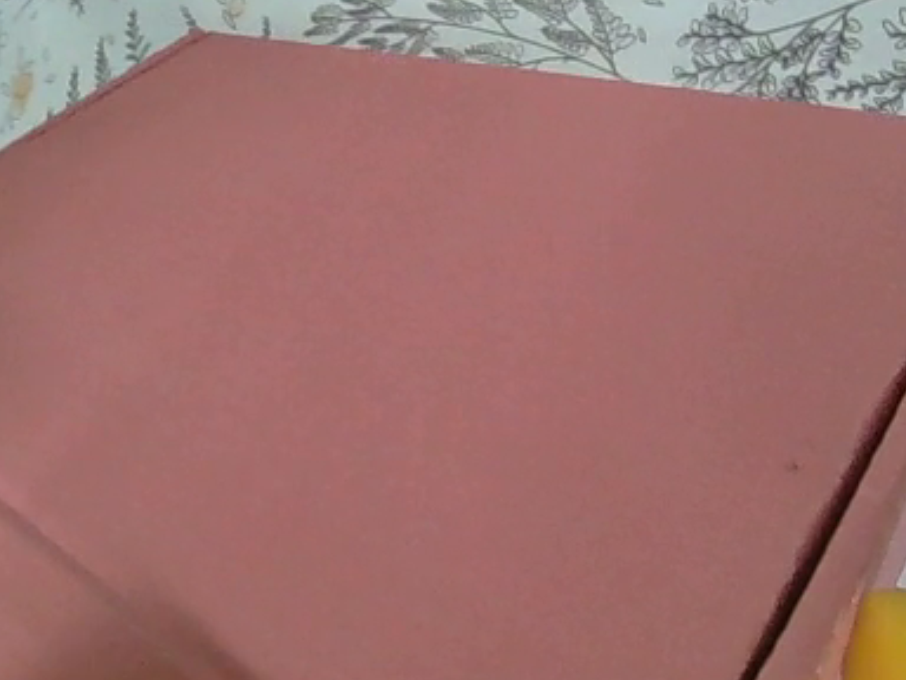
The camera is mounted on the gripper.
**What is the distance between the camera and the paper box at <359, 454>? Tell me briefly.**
Looks like 10.8 cm.

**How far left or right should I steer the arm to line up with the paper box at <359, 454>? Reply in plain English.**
0.3 cm left to line up with the paper box at <359, 454>.

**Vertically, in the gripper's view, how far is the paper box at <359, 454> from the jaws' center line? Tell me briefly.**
0.8 cm up relative to the gripper axis.

